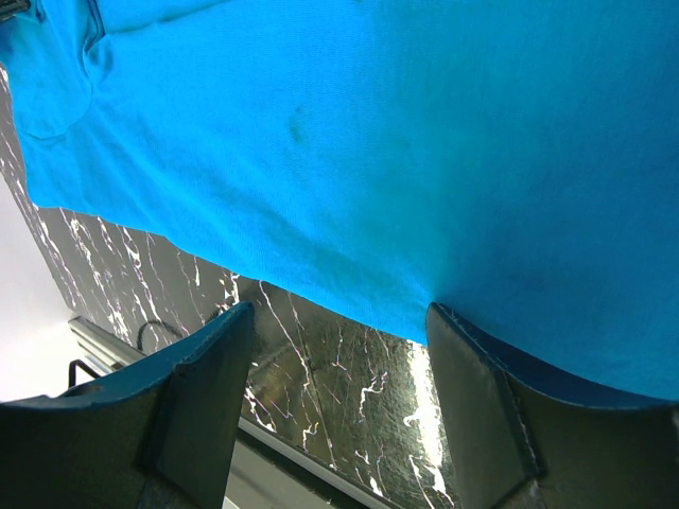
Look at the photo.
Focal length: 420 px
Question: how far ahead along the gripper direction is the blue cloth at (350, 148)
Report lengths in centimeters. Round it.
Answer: 5cm.

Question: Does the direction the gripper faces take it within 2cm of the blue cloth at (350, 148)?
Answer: No.

